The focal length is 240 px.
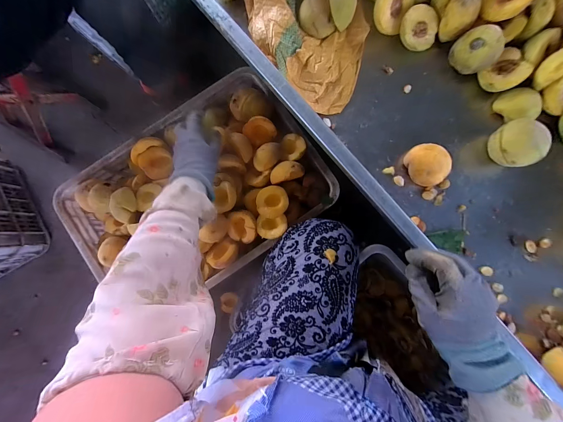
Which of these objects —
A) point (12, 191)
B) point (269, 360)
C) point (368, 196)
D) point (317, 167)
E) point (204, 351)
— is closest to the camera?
point (204, 351)

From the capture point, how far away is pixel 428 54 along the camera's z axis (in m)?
0.402

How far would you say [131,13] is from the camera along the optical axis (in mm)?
616

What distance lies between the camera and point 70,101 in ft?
2.532

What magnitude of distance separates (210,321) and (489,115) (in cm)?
52.8

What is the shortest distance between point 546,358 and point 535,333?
3.6cm

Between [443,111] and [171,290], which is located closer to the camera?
[171,290]

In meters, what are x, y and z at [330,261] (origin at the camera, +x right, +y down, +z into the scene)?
(0.080, 0.082, 0.388)

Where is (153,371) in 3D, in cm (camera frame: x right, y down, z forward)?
(-9.6, 12.1, 17.9)

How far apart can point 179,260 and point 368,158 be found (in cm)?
31.5

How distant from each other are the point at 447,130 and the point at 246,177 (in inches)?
14.85

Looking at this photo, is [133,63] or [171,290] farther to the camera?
[133,63]

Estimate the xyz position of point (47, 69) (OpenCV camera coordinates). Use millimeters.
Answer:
(-797, -484, 811)

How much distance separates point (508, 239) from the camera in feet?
1.220

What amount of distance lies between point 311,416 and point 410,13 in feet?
1.761

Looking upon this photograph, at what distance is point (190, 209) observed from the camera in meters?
0.347

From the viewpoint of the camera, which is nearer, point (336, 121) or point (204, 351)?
point (204, 351)

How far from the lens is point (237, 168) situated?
501 millimetres

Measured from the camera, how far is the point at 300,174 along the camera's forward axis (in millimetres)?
476

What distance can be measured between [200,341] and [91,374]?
0.270 feet

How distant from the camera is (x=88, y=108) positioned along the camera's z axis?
2.613ft

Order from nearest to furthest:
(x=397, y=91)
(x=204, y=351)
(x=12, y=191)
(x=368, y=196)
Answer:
(x=204, y=351) < (x=368, y=196) < (x=397, y=91) < (x=12, y=191)

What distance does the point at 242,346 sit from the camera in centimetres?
38.9
